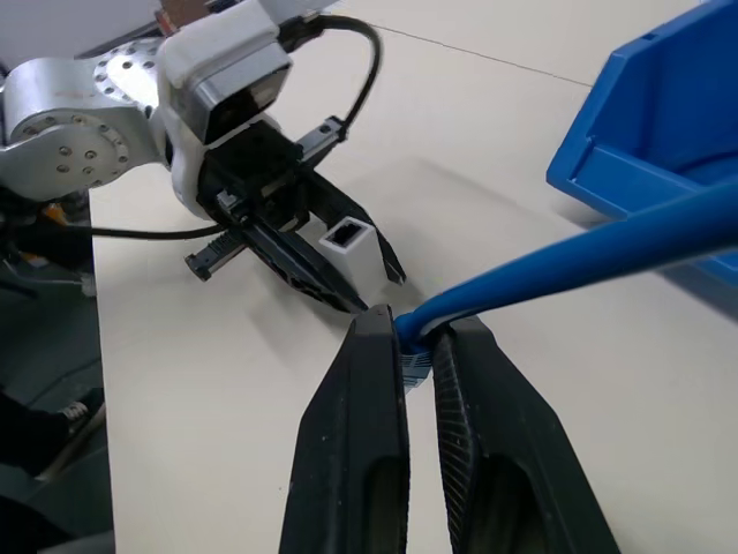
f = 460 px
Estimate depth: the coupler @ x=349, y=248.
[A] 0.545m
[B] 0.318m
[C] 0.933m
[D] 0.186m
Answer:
D
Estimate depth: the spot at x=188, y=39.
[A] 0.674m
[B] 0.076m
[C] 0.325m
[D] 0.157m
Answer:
D
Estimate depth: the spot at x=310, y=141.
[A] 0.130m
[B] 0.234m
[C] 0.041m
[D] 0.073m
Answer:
B
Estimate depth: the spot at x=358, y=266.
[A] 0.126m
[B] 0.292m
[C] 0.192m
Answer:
C
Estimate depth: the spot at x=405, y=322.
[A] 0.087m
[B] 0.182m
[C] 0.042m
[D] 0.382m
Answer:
A
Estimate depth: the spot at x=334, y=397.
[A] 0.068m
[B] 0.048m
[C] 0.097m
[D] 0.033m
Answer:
A
